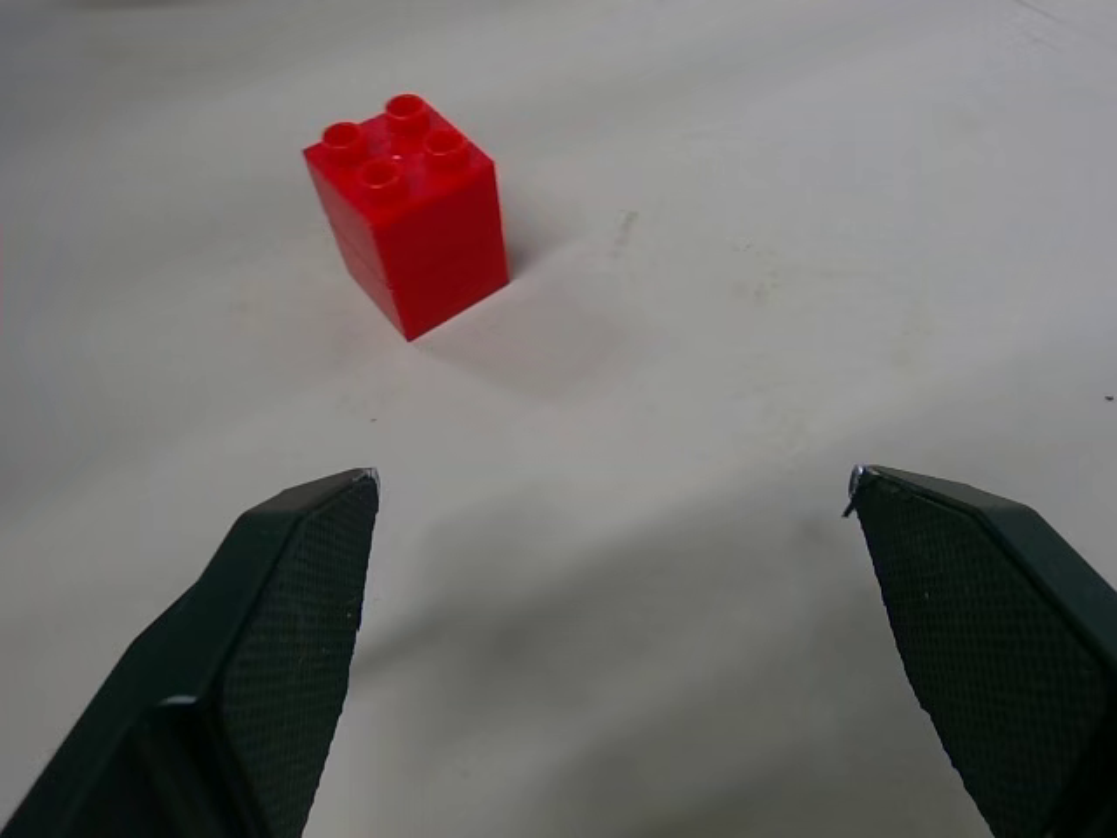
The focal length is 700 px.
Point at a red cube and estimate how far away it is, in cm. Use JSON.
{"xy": [405, 184], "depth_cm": 13.3}
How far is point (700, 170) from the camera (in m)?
0.187
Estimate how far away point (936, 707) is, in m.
0.081
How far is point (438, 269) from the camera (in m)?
0.148
